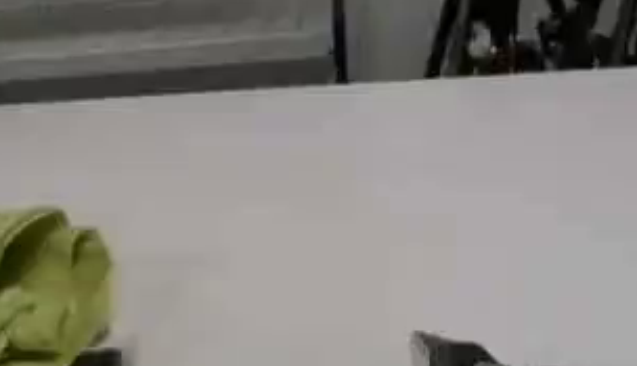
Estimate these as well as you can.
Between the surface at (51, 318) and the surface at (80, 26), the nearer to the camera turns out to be the surface at (51, 318).
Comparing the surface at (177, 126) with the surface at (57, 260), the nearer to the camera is the surface at (57, 260).
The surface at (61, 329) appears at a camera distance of 31 cm.
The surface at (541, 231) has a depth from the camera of 39 cm.
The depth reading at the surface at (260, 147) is 53 cm.
